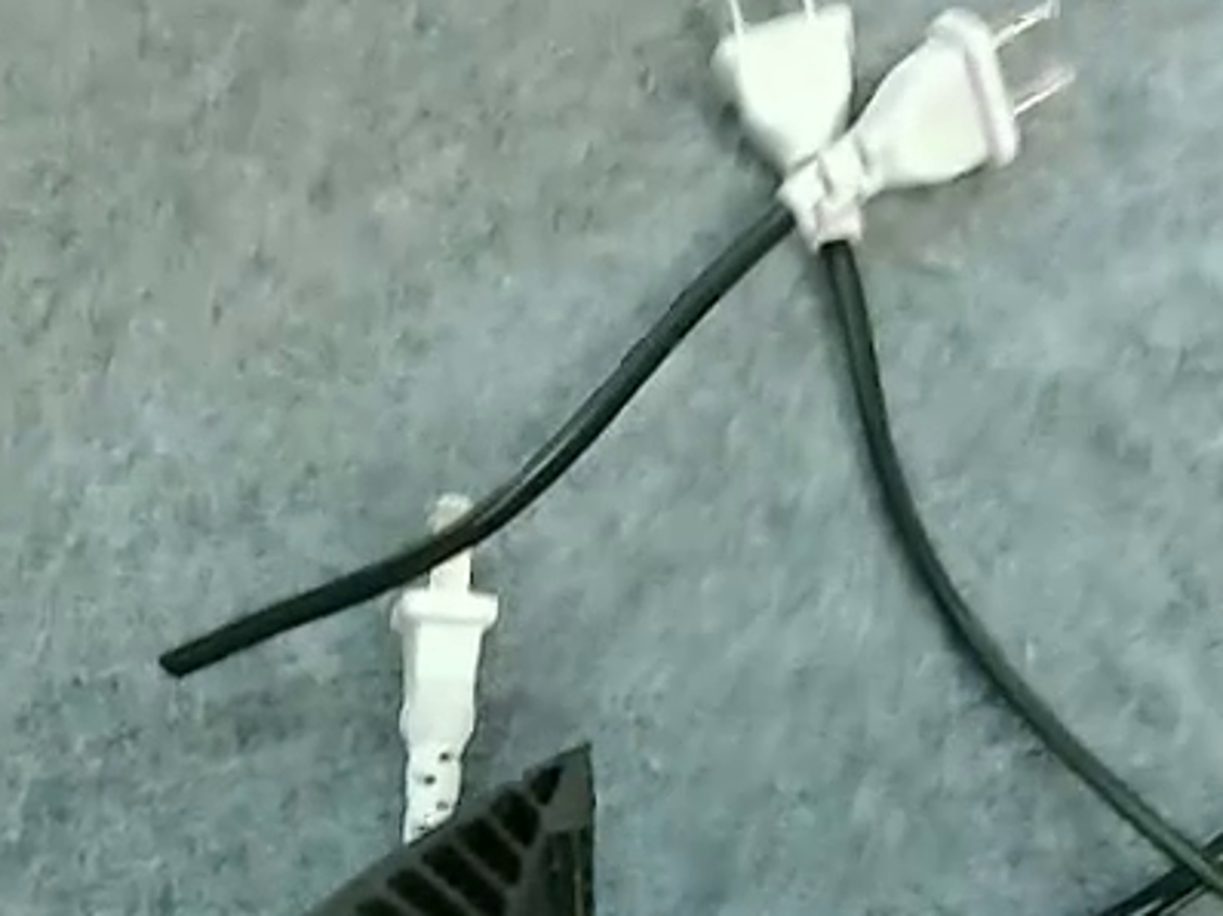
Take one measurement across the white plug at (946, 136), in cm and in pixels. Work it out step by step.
Physical span ≈ 2.0 cm
Edges: (886, 78), (979, 168)
Apparent span = √((979 − 886)² + (168 − 78)²) = 129 px
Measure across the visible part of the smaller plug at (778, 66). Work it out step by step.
Physical span ≈ 2.3 cm
Edges: (726, 93), (853, 30)
Apparent span = √((853 − 726)² + (93 − 30)²) = 142 px
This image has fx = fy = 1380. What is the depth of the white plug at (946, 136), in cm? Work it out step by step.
Depth = focal length × physical span ÷ apparent span = 1380 × 2.0 ÷ 129 = 21.4 cm
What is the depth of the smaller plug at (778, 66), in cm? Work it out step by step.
Depth = focal length × physical span ÷ apparent span = 1380 × 2.3 ÷ 142 = 22.4 cm
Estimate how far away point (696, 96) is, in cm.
24.4
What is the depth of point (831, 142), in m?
0.227
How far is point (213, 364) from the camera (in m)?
0.244
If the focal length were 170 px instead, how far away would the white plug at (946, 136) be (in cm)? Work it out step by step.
Depth = focal length × physical span ÷ apparent span = 170 × 2.0 ÷ 129 = 2.6 cm
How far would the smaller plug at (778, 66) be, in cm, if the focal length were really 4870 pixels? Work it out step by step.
Depth = focal length × physical span ÷ apparent span = 4870 × 2.3 ÷ 142 = 78.9 cm
